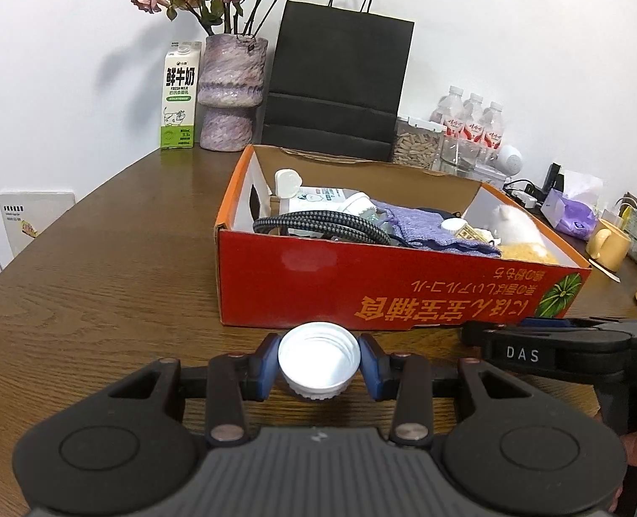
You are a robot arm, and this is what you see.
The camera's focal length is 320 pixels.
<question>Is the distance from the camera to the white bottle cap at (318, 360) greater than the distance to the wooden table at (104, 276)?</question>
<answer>No</answer>
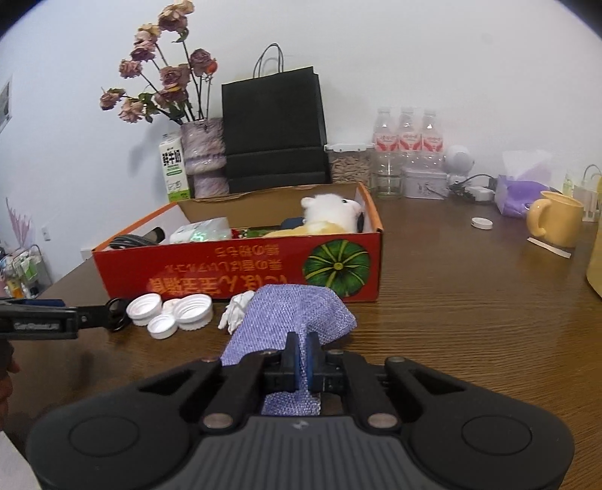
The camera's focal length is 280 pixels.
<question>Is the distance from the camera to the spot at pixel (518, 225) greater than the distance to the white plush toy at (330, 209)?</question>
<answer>Yes</answer>
